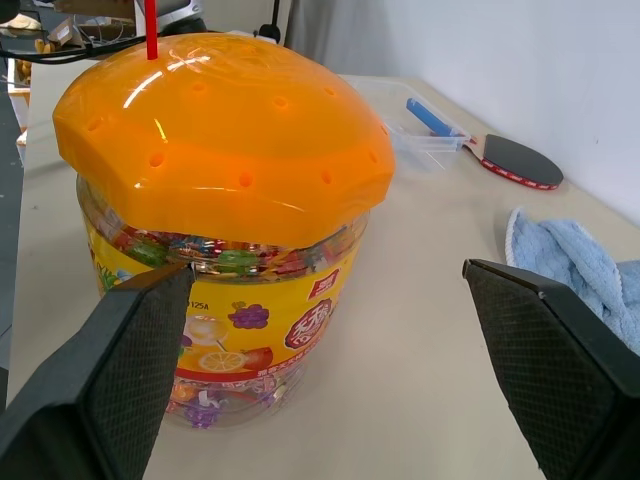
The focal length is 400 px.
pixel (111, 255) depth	152 millimeters
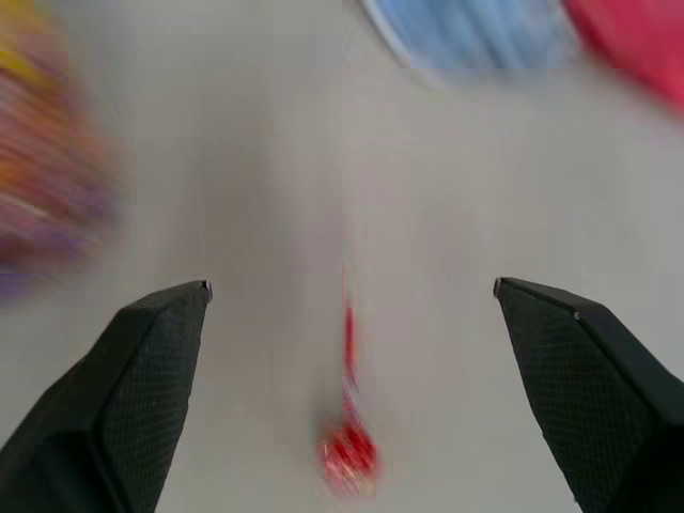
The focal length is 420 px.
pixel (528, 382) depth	89 millimeters
